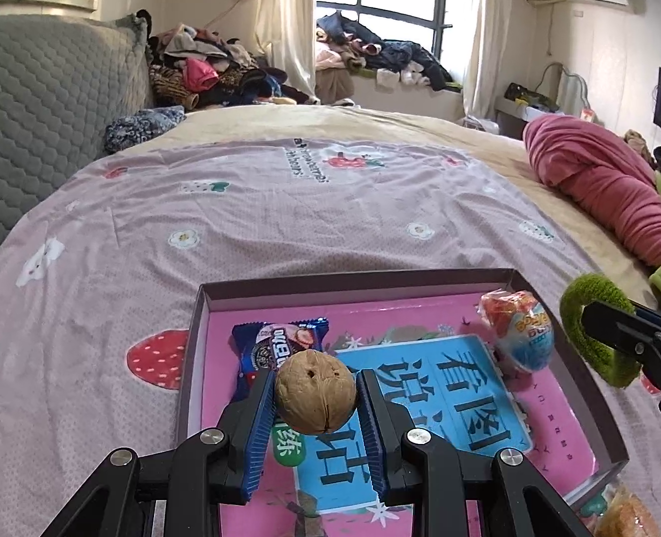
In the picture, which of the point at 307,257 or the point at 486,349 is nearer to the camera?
the point at 486,349

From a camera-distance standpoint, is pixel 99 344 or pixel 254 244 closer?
pixel 99 344

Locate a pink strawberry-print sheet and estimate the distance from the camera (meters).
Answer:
[224, 215], 0.353 meters

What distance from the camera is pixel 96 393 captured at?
164 mm

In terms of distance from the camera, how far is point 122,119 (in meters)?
0.79

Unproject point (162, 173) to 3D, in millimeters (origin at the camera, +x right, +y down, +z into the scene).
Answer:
(-288, -172, 465)

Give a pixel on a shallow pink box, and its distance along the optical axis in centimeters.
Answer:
(359,279), 25.6 centimeters

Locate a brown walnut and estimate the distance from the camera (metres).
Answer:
[315,391], 0.102 metres

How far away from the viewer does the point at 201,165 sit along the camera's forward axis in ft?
1.62

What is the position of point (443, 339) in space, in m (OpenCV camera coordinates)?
(0.095, 0.057, 0.240)

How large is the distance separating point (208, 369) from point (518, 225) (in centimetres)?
47.5

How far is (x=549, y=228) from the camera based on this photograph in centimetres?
44.3

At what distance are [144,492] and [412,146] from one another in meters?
0.77

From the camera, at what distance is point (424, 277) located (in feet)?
0.88

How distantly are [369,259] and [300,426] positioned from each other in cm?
21.1

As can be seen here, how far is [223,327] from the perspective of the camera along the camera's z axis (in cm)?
22.8

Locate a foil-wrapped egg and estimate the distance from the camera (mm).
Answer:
[521, 335], 197 mm

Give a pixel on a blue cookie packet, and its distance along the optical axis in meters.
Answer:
(274, 343), 0.194 meters

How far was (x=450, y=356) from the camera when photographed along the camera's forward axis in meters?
0.23

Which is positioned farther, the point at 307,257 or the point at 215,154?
the point at 215,154

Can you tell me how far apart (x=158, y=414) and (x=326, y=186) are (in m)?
0.36

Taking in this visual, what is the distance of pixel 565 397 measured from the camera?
191mm

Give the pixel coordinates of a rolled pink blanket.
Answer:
(609, 190)
